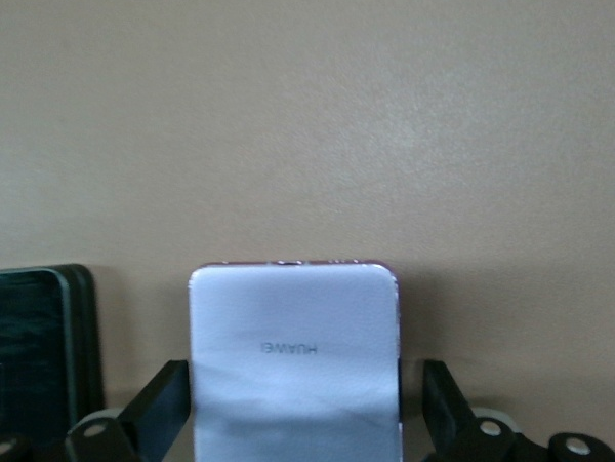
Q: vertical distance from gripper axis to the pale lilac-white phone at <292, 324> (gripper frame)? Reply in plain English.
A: Go 1.2 inches up.
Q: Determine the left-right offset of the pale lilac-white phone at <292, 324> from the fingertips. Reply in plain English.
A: Just about 0.1 inches left.
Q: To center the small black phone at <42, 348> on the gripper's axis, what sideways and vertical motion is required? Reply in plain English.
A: That's 3.8 inches left and 0.6 inches up.
